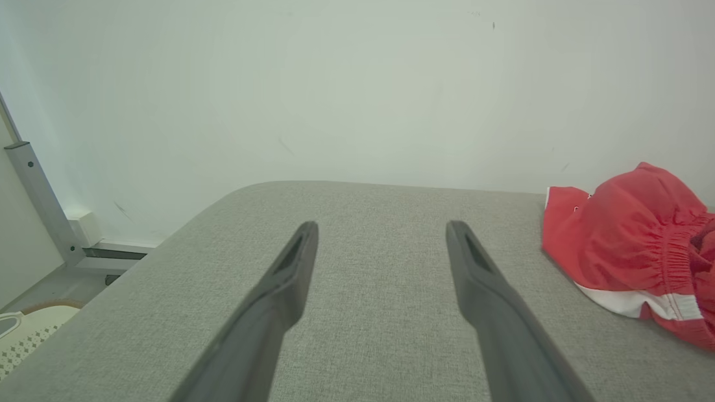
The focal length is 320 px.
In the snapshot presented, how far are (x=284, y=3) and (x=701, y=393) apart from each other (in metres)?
0.73

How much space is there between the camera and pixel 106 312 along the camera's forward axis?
0.927 feet

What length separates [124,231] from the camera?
2.751 feet

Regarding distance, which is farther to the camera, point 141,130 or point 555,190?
point 141,130

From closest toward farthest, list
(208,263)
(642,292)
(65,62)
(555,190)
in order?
(642,292)
(208,263)
(555,190)
(65,62)

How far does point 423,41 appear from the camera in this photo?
1.856 feet

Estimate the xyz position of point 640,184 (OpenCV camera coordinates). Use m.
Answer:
(0.265, -0.016, 0.273)

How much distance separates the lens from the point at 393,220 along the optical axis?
1.260 feet

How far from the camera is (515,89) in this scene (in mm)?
566

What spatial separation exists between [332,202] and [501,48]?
0.41 m

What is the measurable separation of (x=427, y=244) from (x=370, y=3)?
1.490 feet

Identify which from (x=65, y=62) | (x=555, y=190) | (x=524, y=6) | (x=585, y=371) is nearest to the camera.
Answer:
(x=585, y=371)

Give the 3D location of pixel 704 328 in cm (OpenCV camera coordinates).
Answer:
(24.7, 9.0, 19.1)

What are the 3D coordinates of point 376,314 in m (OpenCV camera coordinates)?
(0.016, 0.093, 0.252)

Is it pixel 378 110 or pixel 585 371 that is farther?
pixel 378 110

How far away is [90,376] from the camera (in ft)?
0.73

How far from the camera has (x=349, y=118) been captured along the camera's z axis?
0.64 meters

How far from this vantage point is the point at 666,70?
51.0 centimetres

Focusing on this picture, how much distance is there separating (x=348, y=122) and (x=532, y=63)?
351mm

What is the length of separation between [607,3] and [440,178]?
0.40 metres

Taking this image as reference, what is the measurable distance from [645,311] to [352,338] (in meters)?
0.23

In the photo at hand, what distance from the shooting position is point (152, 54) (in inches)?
25.82

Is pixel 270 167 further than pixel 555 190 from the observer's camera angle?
Yes
